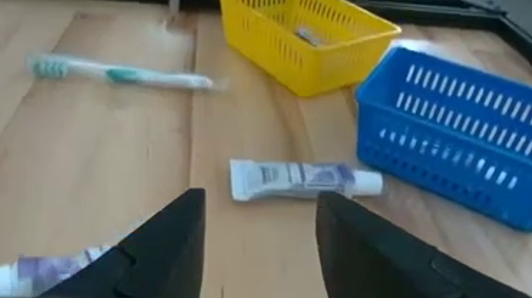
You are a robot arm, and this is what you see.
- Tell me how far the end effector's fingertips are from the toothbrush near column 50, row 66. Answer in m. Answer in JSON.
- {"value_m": 0.339}
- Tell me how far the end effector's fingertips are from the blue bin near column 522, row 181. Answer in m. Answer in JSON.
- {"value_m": 0.243}
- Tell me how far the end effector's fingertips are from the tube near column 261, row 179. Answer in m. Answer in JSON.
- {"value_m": 0.194}
